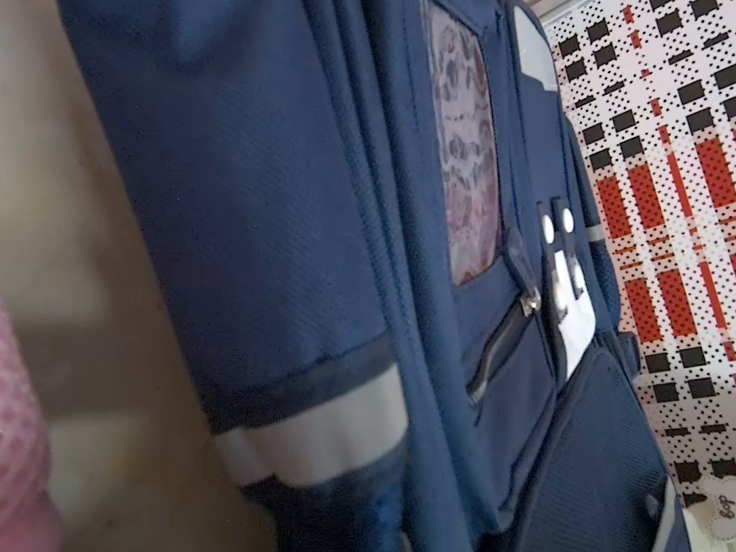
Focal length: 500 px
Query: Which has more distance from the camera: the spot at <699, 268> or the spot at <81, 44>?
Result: Probably the spot at <699, 268>.
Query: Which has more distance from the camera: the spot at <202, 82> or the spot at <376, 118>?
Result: Probably the spot at <376, 118>.
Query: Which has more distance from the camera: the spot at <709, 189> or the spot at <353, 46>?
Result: Probably the spot at <709, 189>.
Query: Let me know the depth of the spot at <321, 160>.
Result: The spot at <321, 160> sits about 9.0 cm away.
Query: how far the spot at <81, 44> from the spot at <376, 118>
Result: roughly 6.1 cm
